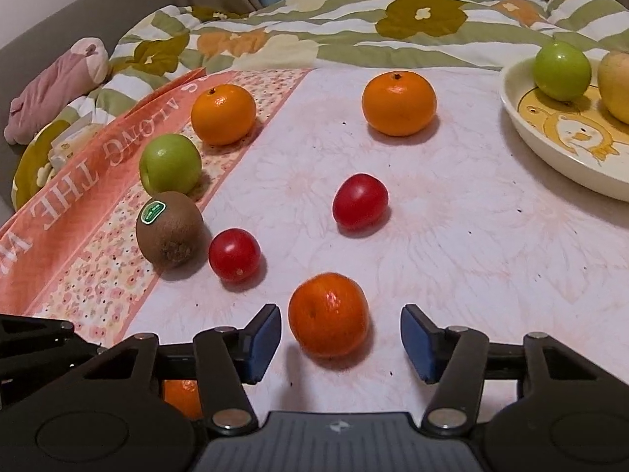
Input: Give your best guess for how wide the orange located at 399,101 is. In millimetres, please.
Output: ~57 mm
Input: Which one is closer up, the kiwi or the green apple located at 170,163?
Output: the kiwi
